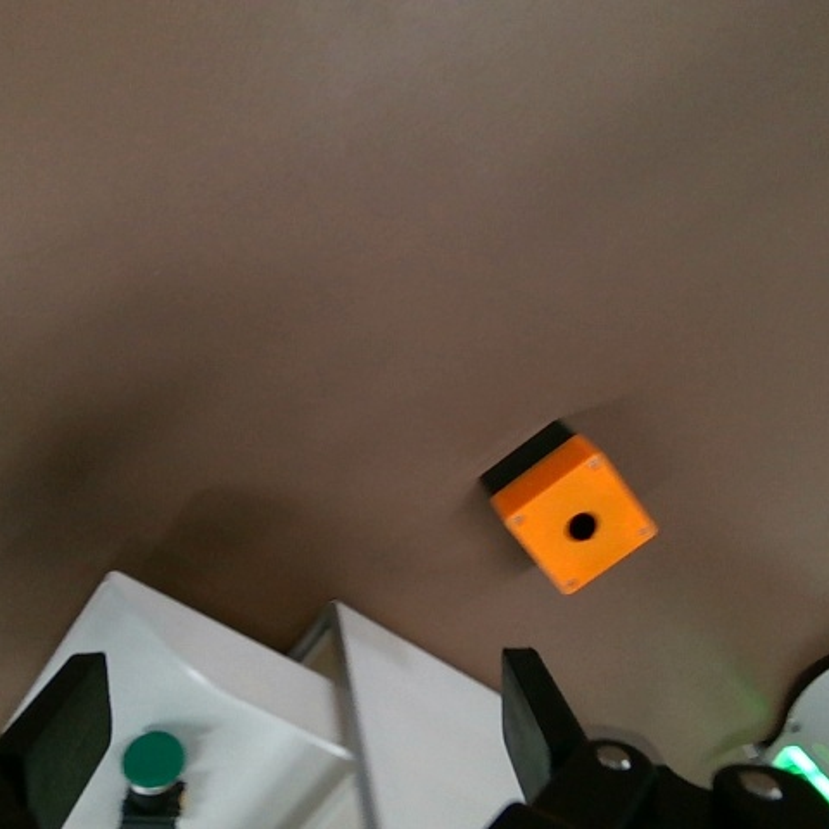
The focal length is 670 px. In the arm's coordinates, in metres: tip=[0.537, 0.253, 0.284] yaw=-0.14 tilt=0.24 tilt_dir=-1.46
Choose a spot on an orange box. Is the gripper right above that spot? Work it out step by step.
Orange box: pixel (574, 510)
Spot straight below the gripper: (301, 359)
Gap right in the image ≈ 0.169 m
Gap up in the image ≈ -0.087 m
Image right, in the arm's axes = (cos(yaw), sin(yaw)) = (cos(-0.14), sin(-0.14)) = (0.990, -0.140)
Image up, in the arm's axes = (-sin(yaw), cos(yaw)) = (0.140, 0.990)
Move = gap right × image right + gap up × image up = 0.169 × (0.990, -0.140) + (-0.087) × (0.140, 0.990) = (0.155, -0.110) m
Target = tip + move = (0.537, 0.253) + (0.155, -0.110) = (0.692, 0.143) m
Length of the move = √(0.155² + (-0.110)²) = 0.190 m
Lined up (within 0.02 m)? 0.190 ≥ 0.02, so no
